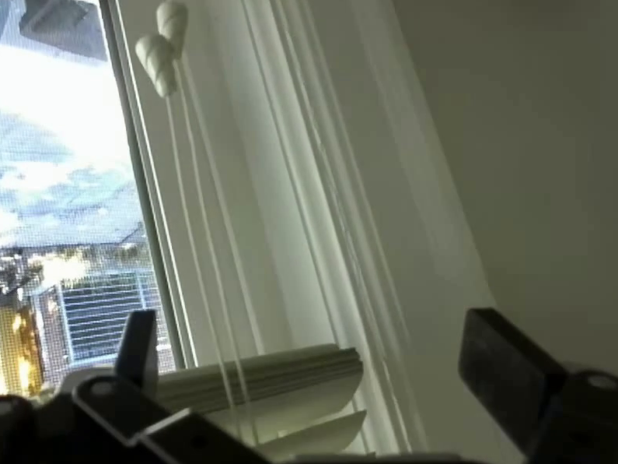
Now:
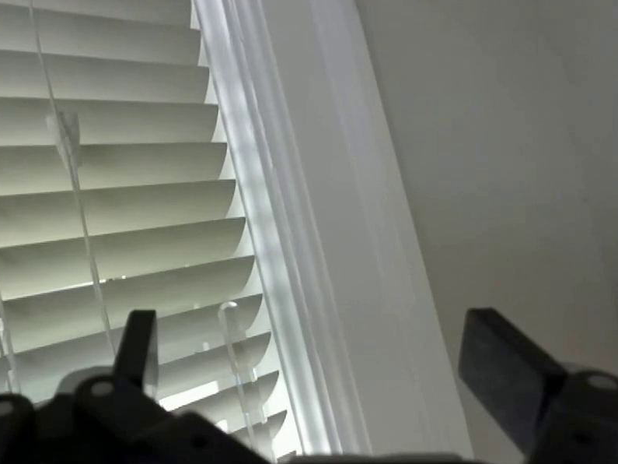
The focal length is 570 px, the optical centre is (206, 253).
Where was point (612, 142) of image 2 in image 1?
out of view
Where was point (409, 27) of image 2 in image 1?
[535, 286]
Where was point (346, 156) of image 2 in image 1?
out of view
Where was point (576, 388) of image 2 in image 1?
on the gripper
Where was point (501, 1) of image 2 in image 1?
[607, 221]
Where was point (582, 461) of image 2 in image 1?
on the gripper
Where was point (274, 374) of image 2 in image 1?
out of view
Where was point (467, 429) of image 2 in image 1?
out of view
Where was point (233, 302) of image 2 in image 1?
out of view
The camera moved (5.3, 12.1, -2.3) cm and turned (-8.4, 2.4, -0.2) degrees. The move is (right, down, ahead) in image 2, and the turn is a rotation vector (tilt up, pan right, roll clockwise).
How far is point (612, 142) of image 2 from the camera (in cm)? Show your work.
In image 1: out of view, so can't triangulate
Depth ≈ 50.8 cm
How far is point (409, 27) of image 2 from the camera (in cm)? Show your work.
In image 1: (535, 286)
Lens distortion: small
With the camera's turn undone = (535, 286) rotated by (8.4, -2.4, 0.2) degrees = (505, 204)
Parallax in y = 204 − 27 = 177 px
Pixels from centre = 204 − 253 = -49 px
Depth = (focal length × move down − pixels from centre × move ahead) / parallax = (570 × 12.1 − (-49) × (-2.3)) / 177 = (6897 − 112.7) / 177 = 6784.3 / 177 = 38.3 cm
